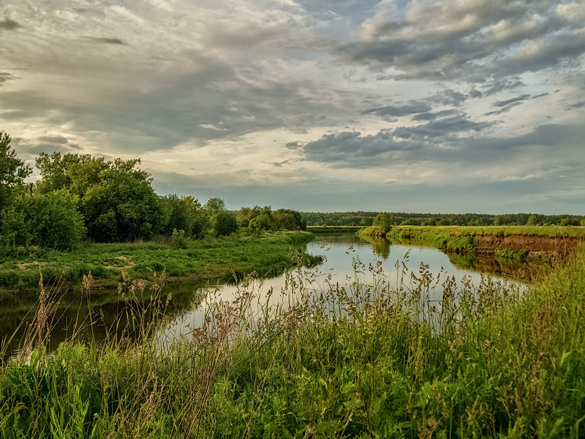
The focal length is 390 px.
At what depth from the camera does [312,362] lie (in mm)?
4669

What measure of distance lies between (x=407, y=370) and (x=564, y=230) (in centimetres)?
2688

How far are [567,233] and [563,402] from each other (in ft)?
83.1

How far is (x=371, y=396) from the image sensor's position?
2736 mm

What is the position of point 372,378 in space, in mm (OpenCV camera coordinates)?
(576, 1133, 2785)

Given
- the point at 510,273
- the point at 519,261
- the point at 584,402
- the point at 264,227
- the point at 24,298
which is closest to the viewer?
the point at 584,402

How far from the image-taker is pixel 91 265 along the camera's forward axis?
20205mm

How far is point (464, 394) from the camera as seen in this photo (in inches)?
116

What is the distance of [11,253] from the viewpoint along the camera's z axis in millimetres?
20968

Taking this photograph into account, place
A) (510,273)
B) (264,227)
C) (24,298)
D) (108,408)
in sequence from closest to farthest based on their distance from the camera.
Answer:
1. (108,408)
2. (24,298)
3. (510,273)
4. (264,227)

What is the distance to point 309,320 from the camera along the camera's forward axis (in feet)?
18.1

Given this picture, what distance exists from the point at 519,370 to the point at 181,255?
26575mm

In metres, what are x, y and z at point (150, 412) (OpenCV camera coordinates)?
(-1.16, 1.58, 3.28)

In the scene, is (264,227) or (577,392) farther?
(264,227)

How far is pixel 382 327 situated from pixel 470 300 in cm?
148

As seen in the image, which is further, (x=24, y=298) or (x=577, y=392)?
(x=24, y=298)

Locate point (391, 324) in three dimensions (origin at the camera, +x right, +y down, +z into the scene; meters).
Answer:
(1.27, 1.34, 4.98)

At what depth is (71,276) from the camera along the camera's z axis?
60.5 feet

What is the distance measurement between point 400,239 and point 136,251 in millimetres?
57637

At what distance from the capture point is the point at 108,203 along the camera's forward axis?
37423mm

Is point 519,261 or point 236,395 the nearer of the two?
point 236,395

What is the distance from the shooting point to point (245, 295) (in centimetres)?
425

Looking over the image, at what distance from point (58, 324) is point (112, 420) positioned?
10.5m
